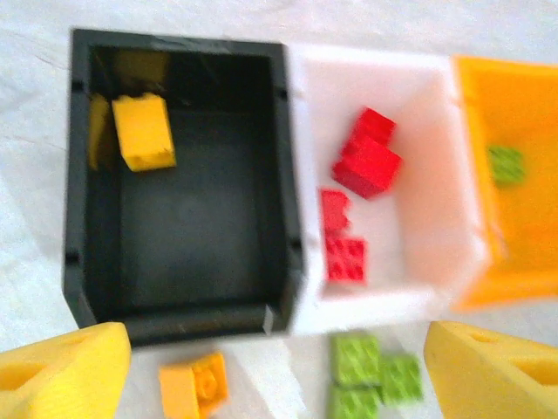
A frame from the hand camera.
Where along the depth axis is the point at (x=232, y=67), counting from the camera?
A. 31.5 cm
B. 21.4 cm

B

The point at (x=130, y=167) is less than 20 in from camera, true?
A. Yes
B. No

A

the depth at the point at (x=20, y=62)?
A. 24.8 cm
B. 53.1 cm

A

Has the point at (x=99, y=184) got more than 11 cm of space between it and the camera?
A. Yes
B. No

A

